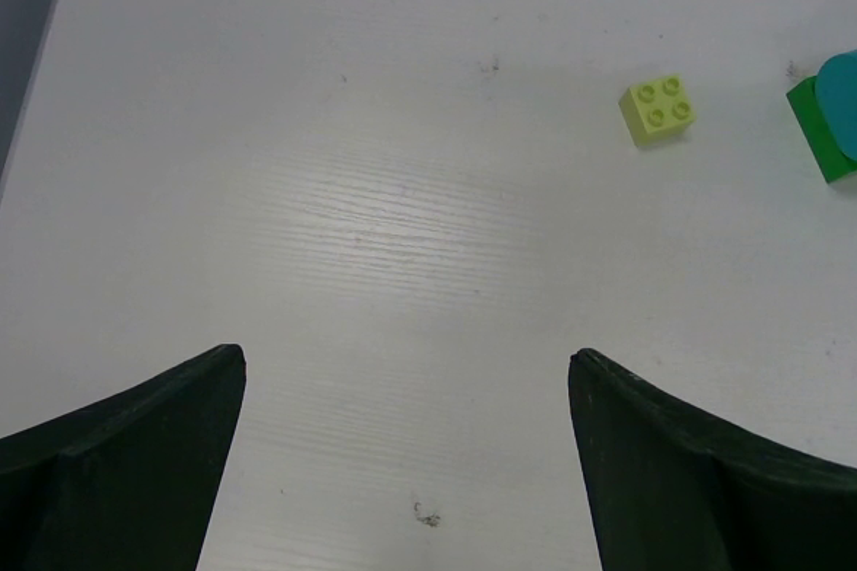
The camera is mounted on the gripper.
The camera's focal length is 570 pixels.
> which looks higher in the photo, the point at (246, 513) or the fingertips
The fingertips.
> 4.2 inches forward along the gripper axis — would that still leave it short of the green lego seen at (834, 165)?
Yep.
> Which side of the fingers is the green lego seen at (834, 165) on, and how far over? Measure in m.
0.250 right
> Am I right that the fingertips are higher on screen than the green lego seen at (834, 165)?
Nope.
